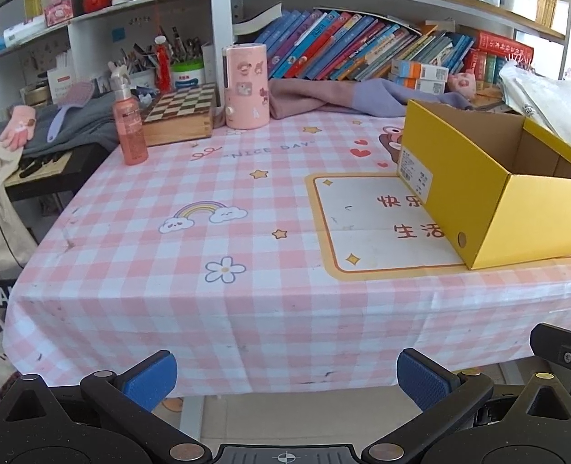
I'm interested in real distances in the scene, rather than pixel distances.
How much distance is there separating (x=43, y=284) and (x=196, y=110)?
410 mm

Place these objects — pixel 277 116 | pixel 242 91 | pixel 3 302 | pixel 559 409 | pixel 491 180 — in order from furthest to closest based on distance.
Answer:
pixel 3 302 → pixel 277 116 → pixel 242 91 → pixel 491 180 → pixel 559 409

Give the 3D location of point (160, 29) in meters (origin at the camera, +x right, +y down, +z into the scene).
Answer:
(-0.356, -0.596, 0.812)

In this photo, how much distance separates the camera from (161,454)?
0.177 ft

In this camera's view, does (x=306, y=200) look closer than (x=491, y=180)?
No

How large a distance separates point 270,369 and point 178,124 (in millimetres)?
443

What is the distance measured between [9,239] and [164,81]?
0.500m

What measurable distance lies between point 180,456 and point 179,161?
0.519 metres

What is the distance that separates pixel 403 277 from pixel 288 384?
0.198m

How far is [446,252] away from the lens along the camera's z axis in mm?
343

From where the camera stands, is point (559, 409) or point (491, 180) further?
point (491, 180)

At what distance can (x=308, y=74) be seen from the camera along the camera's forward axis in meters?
0.801

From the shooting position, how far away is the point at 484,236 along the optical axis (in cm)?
29.3

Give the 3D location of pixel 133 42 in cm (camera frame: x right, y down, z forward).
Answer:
(-47.1, -61.0, 87.6)

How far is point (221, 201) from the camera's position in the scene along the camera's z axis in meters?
0.423

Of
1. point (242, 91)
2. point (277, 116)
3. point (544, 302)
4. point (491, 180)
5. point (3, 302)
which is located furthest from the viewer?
point (3, 302)

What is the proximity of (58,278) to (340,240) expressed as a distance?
0.317m

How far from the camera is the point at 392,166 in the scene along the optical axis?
1.657ft

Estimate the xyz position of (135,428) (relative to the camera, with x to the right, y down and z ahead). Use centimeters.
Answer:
(-3.4, 4.3, 6.2)

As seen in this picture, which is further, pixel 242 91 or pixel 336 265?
pixel 242 91

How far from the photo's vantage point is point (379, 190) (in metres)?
0.445

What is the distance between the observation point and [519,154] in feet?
1.549

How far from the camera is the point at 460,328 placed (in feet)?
1.091
